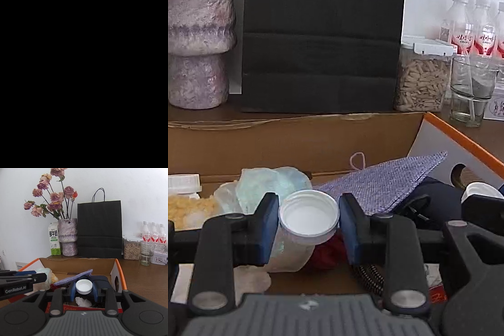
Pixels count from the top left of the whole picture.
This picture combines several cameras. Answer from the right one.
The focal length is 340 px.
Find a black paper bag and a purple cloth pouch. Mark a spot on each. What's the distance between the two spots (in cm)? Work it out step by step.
Black paper bag: at (324, 14), depth ≈ 51.2 cm
Purple cloth pouch: at (385, 179), depth ≈ 24.4 cm
Difference across the image ≈ 21.0 cm
Depth difference = 51.2 − 24.4 = 26.8 cm
Total distance = √(difference across the image² + depth difference²) = √(21.0² + 26.8²) = 34.0 cm
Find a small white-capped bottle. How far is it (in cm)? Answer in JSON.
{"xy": [181, 182], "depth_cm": 29.0}
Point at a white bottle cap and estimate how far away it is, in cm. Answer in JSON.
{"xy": [309, 217], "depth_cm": 13.4}
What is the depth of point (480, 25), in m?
0.610
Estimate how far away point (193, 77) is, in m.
0.523
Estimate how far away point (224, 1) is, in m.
0.496
